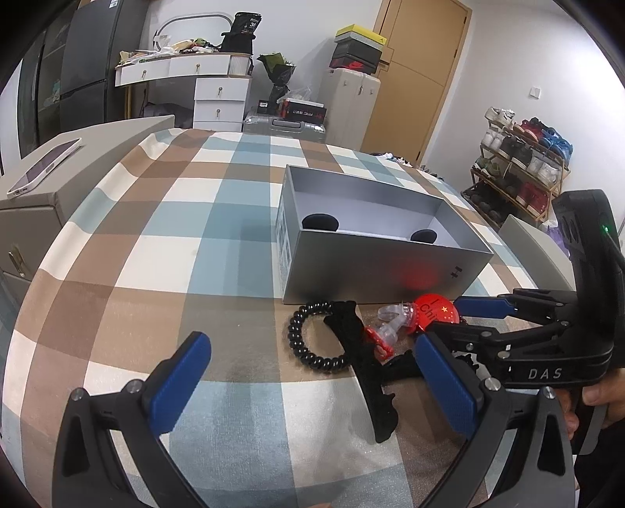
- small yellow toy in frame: No
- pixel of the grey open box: (375, 269)
